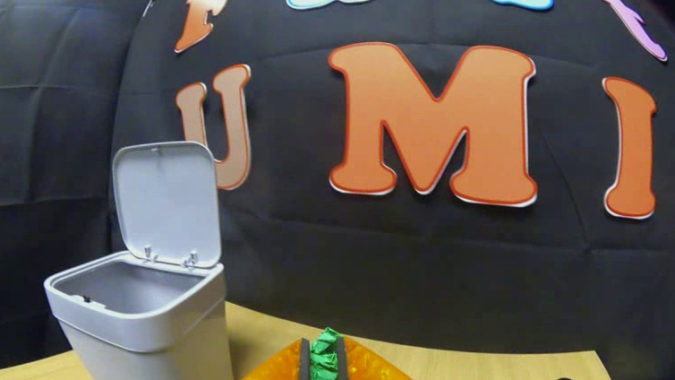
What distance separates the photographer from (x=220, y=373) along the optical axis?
0.298 meters

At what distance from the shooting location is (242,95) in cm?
55.7

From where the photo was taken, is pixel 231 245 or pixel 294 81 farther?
pixel 231 245

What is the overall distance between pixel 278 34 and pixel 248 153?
0.309 meters

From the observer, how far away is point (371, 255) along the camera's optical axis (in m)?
0.518

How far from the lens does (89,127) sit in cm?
59.8

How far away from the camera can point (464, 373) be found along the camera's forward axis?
0.417 m

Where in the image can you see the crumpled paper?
(325,368)

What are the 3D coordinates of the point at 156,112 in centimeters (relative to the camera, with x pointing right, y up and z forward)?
(-48.0, 25.5, 63.8)

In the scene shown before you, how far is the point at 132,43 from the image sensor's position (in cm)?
60.5

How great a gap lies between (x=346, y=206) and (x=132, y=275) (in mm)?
400

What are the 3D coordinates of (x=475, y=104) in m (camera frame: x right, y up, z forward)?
(0.224, 0.161, 0.407)

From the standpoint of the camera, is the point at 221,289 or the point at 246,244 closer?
the point at 221,289

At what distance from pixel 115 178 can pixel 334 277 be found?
46.4cm

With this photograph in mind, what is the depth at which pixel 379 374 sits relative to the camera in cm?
9.5

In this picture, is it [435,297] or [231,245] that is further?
[231,245]

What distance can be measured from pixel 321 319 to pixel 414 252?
29.3cm

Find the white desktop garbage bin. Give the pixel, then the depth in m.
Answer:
(140, 337), 0.182 m

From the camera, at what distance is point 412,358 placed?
481 mm
